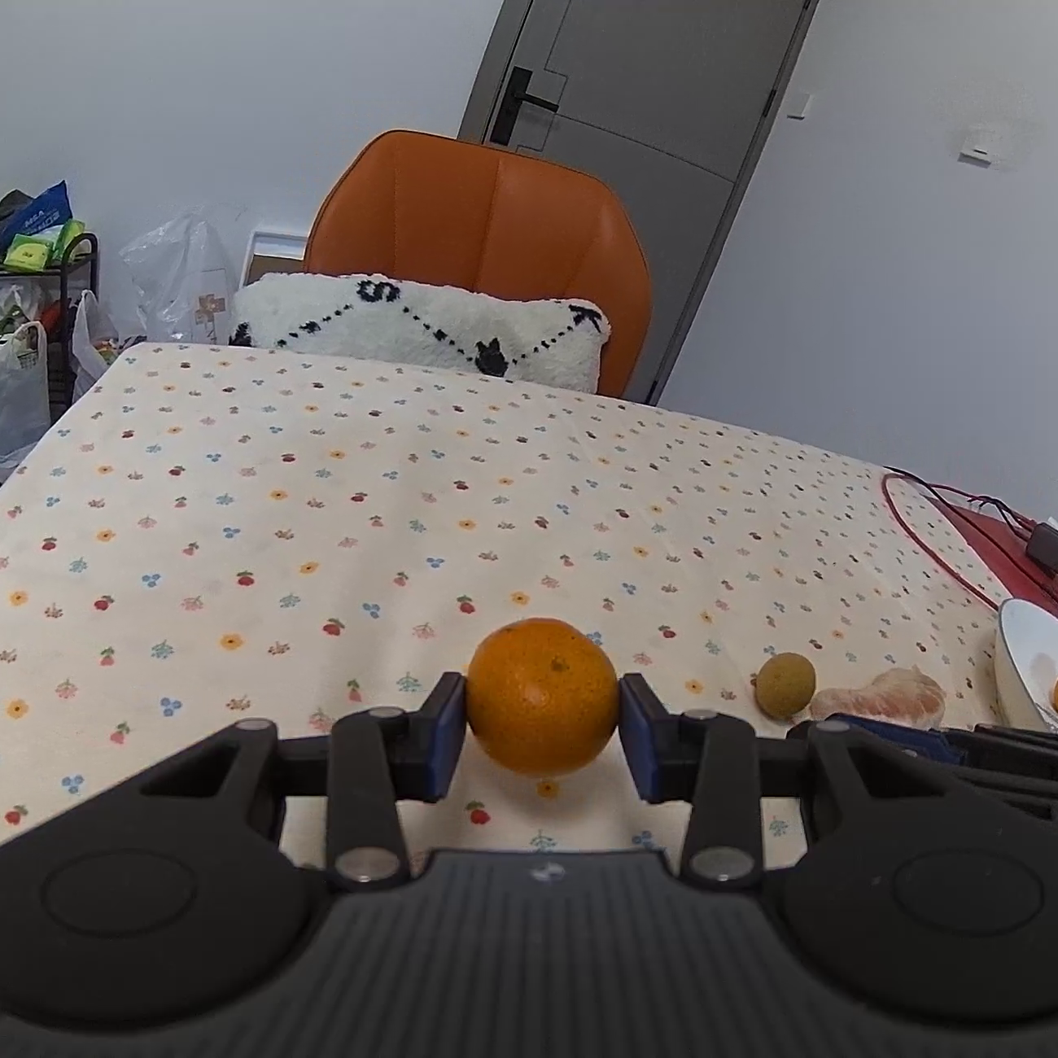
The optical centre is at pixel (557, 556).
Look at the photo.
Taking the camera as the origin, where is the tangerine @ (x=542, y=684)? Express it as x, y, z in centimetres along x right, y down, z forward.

(-0.1, 3.1, 13.3)

